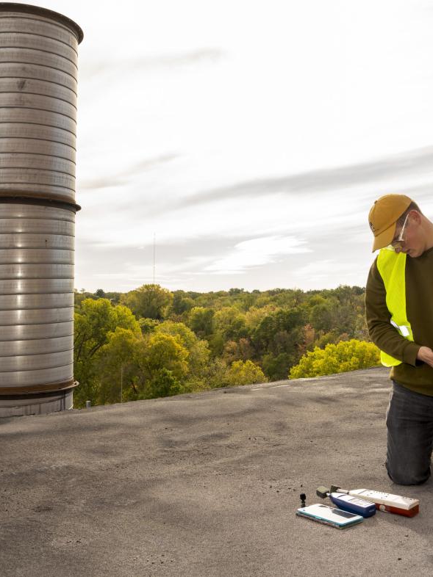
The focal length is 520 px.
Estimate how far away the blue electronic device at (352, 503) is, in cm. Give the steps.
Edges: (328, 496), (375, 513)
Physical size ≈ 36.5 cm
Size in the image = sqrt((375 - 328)^2 + (513 - 496)^2) = 50 px
Distance from the camera = focal length * physical size / size in the image = 520 * 36.5 / 50 = 379.6 cm
